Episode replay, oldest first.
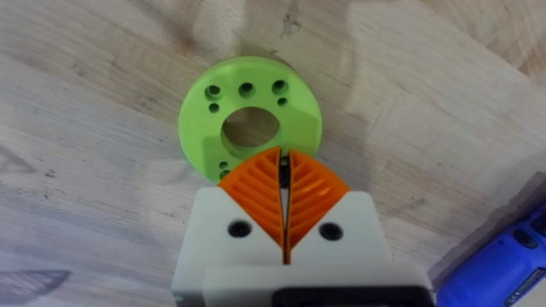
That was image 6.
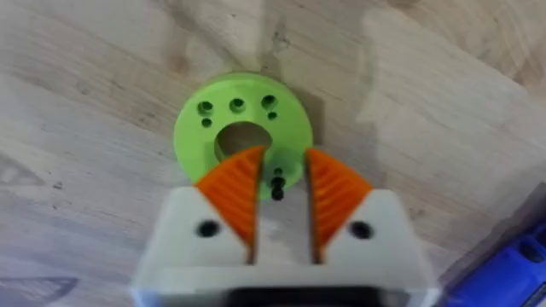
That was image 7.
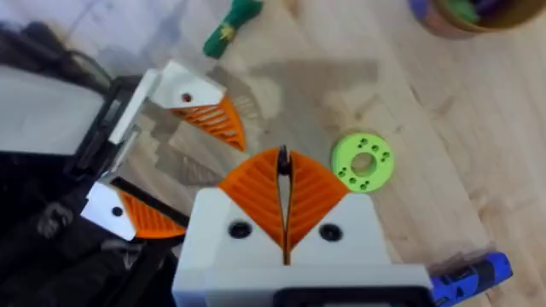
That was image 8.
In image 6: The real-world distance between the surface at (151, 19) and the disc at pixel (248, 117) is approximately 8 centimetres.
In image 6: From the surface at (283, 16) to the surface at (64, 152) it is 17 centimetres.
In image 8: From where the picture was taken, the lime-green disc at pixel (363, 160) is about 47 centimetres away.
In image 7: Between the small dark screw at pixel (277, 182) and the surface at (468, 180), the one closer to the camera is the small dark screw at pixel (277, 182).
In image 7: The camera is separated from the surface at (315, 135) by 22 centimetres.
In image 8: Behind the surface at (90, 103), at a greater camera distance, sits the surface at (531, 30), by 17 centimetres.
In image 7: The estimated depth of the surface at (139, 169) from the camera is 23 centimetres.
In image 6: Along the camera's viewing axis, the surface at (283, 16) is 18 centimetres out.
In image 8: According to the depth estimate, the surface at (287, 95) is 44 centimetres from the camera.
